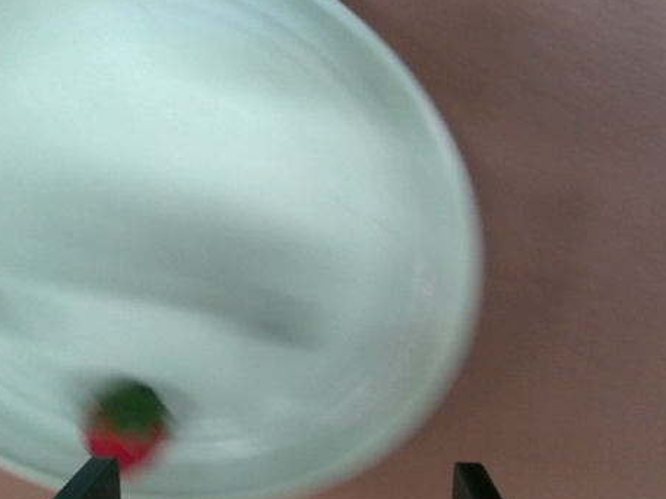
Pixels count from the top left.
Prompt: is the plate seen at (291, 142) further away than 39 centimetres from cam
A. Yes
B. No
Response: B

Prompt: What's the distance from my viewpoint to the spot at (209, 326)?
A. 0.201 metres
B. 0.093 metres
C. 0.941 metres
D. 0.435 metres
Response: A

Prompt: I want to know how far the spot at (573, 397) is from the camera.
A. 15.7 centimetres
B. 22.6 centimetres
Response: B

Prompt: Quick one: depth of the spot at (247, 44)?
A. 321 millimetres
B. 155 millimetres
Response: B

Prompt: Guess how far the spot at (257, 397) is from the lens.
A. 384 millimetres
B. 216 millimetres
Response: B

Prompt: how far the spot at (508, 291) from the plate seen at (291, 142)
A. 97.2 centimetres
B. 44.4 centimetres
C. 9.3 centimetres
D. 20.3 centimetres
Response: C

